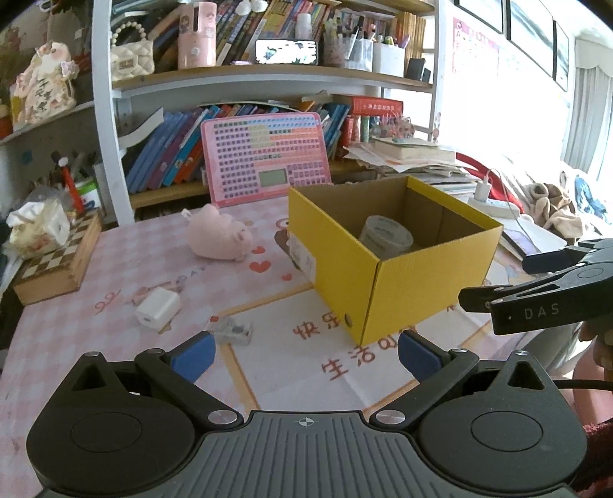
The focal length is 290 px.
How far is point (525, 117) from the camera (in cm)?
145.0
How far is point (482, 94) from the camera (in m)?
1.206
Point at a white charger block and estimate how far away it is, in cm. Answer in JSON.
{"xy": [158, 308], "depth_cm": 32.3}
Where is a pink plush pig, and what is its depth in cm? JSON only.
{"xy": [220, 237], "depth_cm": 43.2}
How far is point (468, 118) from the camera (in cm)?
125.2
